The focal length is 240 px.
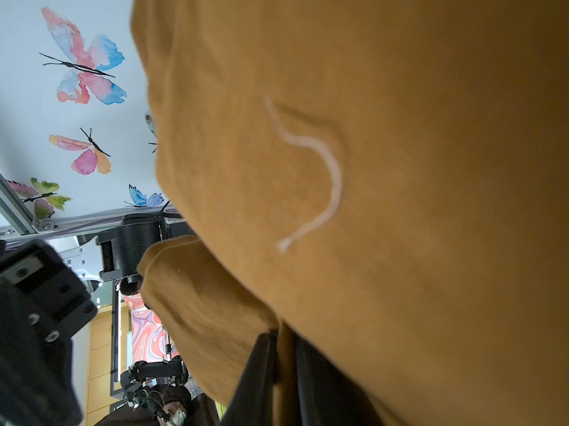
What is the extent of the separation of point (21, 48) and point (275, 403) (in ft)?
2.02

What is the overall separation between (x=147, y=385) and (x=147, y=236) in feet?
2.67

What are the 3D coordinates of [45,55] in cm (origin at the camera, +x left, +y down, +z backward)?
(41.3, -25.4, -39.8)

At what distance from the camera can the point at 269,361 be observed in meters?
0.08

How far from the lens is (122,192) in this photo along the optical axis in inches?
25.14

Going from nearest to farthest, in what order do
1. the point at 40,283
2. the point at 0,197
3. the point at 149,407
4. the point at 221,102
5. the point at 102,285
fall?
the point at 221,102 < the point at 40,283 < the point at 102,285 < the point at 0,197 < the point at 149,407

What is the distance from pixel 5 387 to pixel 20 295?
0.164ft

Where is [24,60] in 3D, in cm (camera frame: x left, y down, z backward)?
(44.5, -24.3, -39.3)

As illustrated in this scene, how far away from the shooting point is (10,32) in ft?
1.20

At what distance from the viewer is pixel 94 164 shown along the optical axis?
1.833ft

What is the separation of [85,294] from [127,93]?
45.4 centimetres

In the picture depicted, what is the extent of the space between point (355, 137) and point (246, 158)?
27 millimetres

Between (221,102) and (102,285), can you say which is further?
(102,285)

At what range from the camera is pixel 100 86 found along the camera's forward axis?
1.499 ft

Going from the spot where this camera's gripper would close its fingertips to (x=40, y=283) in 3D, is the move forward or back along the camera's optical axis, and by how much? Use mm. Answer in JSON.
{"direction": "forward", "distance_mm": 59}

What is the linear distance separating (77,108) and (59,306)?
18.88 inches

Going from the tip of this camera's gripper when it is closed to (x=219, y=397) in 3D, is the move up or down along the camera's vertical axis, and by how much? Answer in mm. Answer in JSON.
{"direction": "down", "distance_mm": 27}

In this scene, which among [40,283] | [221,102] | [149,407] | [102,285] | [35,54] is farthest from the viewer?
[149,407]

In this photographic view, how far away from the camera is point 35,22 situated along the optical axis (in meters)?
0.37

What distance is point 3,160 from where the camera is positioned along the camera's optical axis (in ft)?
1.58

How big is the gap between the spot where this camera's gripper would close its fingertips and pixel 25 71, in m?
0.62

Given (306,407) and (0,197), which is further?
(0,197)

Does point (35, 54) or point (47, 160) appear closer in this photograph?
point (35, 54)

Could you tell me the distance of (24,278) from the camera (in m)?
0.14

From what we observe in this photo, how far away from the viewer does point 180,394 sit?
0.86 m

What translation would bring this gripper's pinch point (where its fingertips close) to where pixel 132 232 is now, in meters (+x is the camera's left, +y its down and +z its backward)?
(0.210, -0.026, -0.226)

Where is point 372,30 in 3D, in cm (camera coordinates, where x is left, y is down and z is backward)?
(-1.6, -3.1, -4.5)
